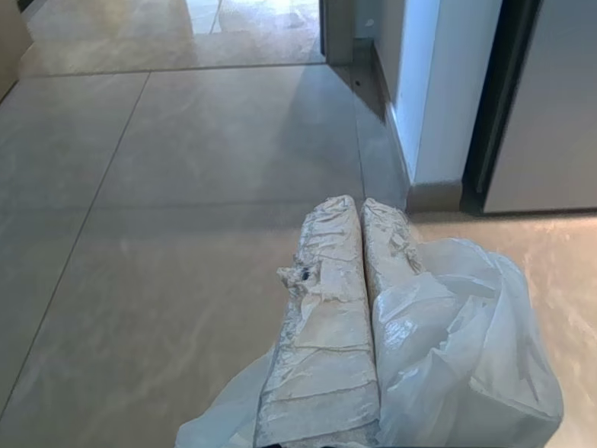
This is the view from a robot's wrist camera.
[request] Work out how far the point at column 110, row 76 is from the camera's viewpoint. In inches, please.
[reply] I'd estimate 61.7 in.
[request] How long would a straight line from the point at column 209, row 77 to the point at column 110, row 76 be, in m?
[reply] Just about 0.312 m.
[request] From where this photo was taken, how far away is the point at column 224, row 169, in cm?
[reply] I'd say 121.0 cm.
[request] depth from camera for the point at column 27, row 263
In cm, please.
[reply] The point at column 27, row 263 sits about 102.5 cm away.
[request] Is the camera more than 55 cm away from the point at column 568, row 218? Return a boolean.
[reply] True
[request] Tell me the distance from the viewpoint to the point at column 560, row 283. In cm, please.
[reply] I'd estimate 91.3 cm.
